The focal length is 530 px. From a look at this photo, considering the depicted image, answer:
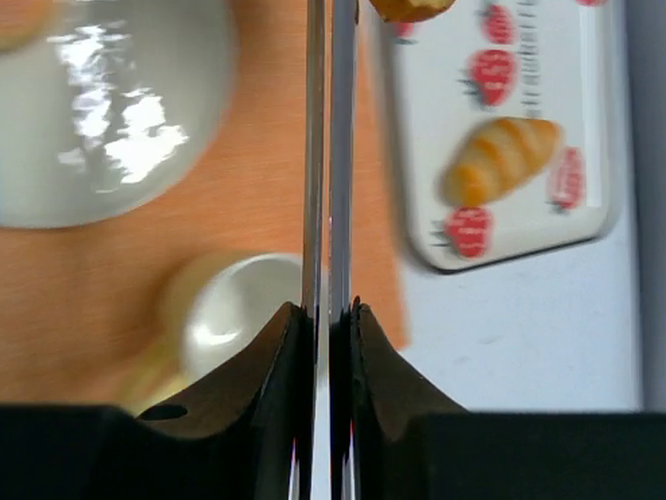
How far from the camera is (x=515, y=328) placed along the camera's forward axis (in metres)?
0.488

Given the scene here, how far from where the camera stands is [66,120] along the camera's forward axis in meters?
0.286

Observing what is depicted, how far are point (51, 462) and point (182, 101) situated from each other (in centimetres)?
30.7

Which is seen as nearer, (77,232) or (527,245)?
(77,232)

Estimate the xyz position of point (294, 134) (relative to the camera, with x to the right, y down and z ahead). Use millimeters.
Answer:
(-25, -77, 354)

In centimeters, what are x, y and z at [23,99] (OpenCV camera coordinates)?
(-16.0, -7.8, 27.6)

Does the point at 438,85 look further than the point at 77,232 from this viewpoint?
Yes

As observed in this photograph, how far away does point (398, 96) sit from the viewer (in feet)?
1.313

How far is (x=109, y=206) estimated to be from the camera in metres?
0.298

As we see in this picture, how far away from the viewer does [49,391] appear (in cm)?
29.3

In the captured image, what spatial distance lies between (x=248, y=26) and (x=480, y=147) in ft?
0.650

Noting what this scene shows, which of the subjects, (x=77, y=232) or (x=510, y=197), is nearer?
(x=77, y=232)

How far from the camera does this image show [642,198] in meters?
0.581

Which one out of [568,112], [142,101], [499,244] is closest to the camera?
[142,101]

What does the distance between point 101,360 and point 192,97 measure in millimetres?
162

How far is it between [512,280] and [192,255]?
296 mm

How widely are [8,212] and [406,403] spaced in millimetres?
268

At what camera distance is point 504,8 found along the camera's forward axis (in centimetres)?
45.1

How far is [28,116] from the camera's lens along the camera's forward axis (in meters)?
0.278

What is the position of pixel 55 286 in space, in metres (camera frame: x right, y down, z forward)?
(-0.152, 0.020, 0.293)

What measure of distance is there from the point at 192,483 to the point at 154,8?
0.311m

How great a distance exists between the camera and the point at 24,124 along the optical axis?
0.277m

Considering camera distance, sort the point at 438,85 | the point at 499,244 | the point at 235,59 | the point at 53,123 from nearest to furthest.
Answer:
the point at 53,123 → the point at 235,59 → the point at 438,85 → the point at 499,244
